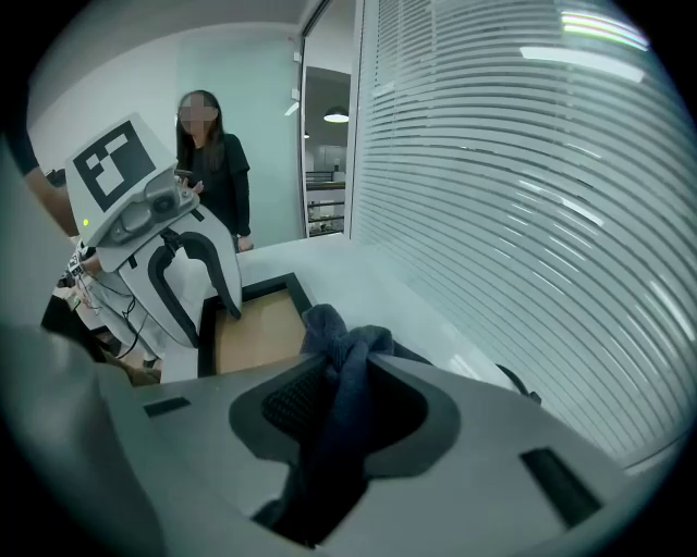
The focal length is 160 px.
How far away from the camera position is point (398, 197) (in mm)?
434

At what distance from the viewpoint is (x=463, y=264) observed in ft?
1.03

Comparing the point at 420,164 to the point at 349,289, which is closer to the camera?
the point at 349,289

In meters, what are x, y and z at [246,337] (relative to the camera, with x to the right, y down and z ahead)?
(-0.096, 0.060, 0.133)

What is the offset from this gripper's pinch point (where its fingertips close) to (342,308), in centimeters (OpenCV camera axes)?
(0.0, -1.5, 6.9)

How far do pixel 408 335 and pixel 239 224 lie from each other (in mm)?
972

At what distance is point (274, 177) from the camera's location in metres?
1.16

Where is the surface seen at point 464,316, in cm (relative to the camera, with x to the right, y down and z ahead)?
(27.0, 9.9, 33.0)

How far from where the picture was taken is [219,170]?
0.61m

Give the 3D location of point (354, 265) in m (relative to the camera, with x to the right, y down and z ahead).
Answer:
(0.008, -0.012, 0.244)

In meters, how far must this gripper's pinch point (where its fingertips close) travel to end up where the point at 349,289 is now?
0.10

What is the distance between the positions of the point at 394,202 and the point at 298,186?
1.16 metres

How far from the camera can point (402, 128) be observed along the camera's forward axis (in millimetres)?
340

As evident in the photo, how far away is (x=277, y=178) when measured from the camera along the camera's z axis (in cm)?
116.8

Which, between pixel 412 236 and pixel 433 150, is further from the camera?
pixel 412 236

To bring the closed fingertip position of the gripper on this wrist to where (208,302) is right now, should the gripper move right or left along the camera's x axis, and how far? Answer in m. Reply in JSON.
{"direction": "left", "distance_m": 0.153}

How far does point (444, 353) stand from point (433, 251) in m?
0.30

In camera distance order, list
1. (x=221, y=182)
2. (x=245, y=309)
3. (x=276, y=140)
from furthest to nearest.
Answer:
(x=276, y=140) > (x=221, y=182) > (x=245, y=309)

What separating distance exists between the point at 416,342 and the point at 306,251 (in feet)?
0.71

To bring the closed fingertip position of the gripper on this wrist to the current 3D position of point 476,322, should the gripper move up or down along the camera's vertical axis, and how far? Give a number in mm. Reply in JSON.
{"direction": "down", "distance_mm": 56}

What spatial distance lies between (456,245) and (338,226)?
2.16 m

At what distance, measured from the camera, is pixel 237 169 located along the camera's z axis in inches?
25.09

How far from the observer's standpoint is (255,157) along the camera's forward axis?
0.99m

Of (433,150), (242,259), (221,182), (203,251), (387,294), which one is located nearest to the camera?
(203,251)

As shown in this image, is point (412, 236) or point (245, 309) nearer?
point (245, 309)

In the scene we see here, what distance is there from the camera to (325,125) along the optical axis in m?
2.25

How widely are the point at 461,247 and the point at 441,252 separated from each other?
53mm
